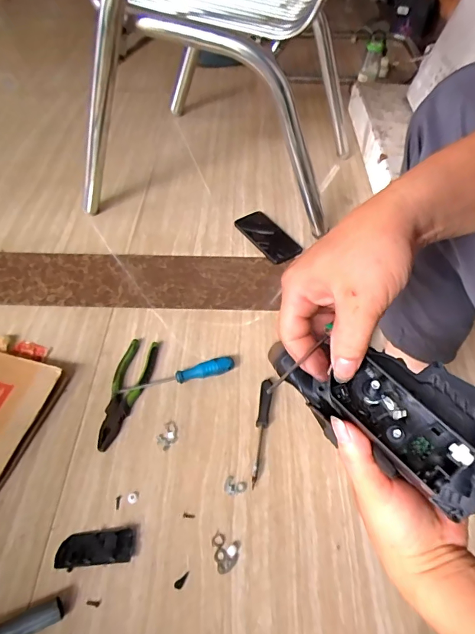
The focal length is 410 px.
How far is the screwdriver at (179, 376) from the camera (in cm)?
69.0
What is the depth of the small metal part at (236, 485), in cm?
59.0
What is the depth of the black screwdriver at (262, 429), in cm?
63.8
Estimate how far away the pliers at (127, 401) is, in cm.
67.3
